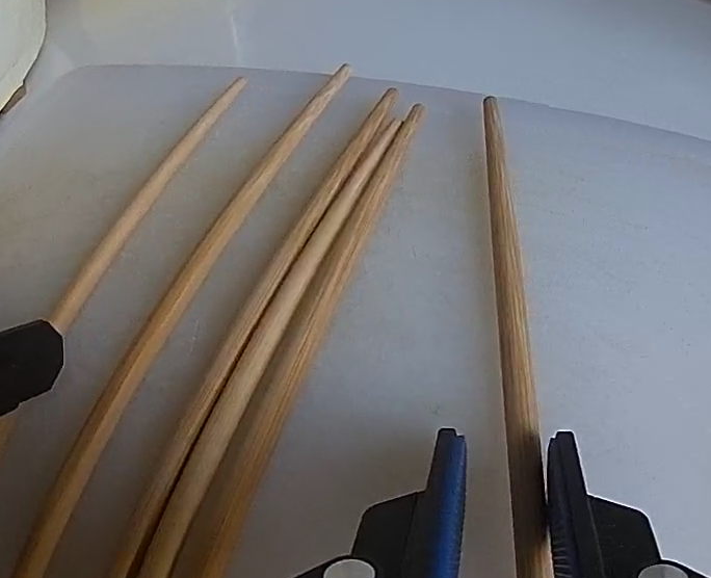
**Depth of the spot at (239,423) from the viewer?**
14.3 centimeters.

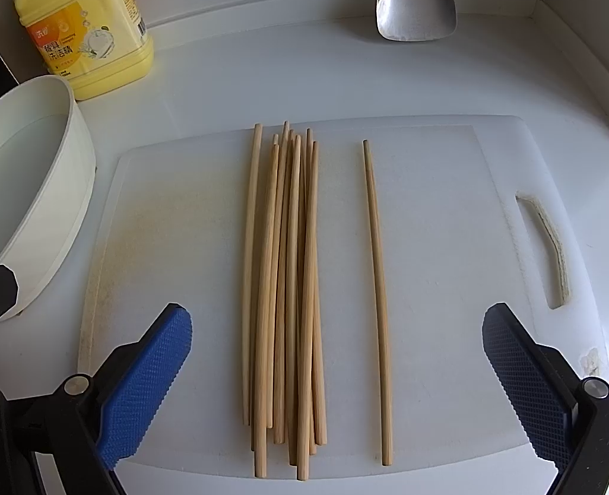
**Depth of the spot at (567,340) from the viewer?**
20.2 centimeters.

